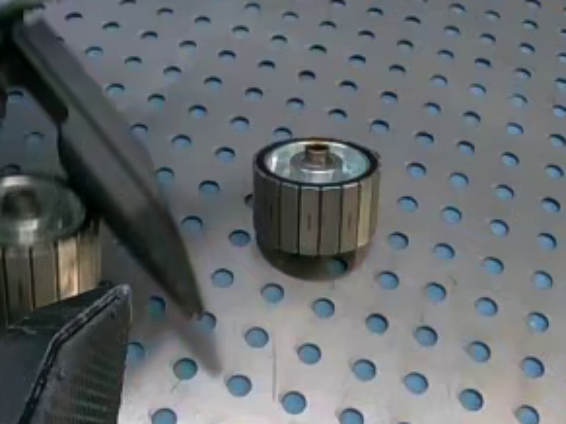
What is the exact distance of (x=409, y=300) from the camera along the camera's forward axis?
0.749 feet

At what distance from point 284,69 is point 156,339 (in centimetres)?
11.8

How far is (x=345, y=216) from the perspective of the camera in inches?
8.61

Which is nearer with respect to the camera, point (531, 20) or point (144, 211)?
point (144, 211)

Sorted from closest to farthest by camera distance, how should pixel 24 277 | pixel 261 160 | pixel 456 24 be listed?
pixel 24 277 → pixel 261 160 → pixel 456 24

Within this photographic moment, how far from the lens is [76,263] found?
0.185 m

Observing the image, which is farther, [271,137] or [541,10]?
[541,10]

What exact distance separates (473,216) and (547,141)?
0.048 metres

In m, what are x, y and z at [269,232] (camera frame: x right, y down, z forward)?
(-0.004, 0.006, 0.224)

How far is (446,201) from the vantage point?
0.252 metres

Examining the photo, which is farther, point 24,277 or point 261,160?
point 261,160

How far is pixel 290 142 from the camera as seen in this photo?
9.08 inches

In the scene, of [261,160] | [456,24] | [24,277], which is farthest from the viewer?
[456,24]

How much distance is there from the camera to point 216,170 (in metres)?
0.251

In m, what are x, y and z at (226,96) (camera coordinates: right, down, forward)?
(-0.020, -0.041, 0.271)

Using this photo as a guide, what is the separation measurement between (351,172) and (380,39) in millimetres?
93

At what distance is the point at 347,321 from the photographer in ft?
0.727

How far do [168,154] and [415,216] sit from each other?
3.27 inches

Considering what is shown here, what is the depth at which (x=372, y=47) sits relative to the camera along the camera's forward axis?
11.56 inches

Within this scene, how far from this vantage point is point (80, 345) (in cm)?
8.1

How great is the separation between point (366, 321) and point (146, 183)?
0.081m

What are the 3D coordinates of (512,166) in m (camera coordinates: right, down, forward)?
(0.079, -0.016, 0.265)

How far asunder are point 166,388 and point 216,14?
155 mm
